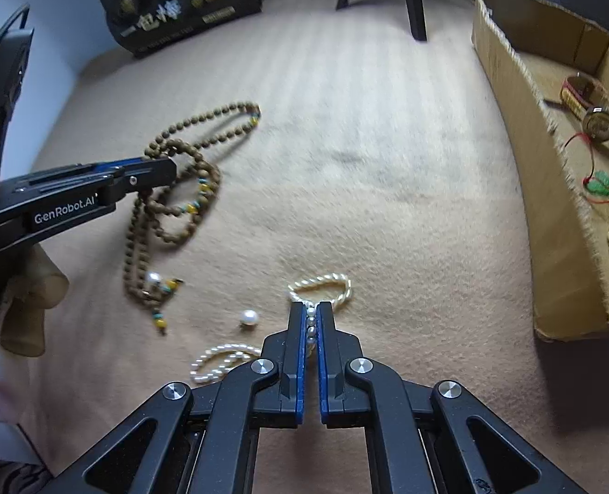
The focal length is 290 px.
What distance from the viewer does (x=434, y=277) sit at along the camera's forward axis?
135 millimetres

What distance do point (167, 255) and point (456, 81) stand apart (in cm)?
25.3

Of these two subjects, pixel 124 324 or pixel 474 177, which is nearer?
pixel 474 177

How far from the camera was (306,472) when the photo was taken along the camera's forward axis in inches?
4.61

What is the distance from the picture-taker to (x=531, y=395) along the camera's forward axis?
0.099 meters

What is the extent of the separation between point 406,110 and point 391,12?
0.577 feet

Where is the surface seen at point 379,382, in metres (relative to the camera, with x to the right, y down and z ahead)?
(0.021, 0.039, 0.072)

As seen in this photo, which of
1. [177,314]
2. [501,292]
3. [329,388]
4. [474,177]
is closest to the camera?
[329,388]

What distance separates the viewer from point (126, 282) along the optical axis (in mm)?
183

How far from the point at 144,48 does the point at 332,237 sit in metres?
0.441

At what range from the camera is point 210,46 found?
0.914 feet

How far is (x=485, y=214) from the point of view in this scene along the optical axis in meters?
0.136

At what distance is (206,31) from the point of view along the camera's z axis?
0.305 metres

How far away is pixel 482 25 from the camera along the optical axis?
0.125 meters

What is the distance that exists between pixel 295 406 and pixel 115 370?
17.5cm

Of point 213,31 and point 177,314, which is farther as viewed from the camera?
point 213,31

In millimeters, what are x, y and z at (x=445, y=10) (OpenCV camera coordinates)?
(163, -273, 212)

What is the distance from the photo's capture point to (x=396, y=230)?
5.80 inches

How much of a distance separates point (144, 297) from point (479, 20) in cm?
31.6

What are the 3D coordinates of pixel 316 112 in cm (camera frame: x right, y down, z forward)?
(0.8, -9.8, 19.1)

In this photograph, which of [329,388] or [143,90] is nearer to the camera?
[329,388]

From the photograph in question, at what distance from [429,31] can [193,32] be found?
1.056 ft

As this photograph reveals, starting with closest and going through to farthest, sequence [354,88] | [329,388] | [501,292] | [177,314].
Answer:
[329,388], [501,292], [177,314], [354,88]
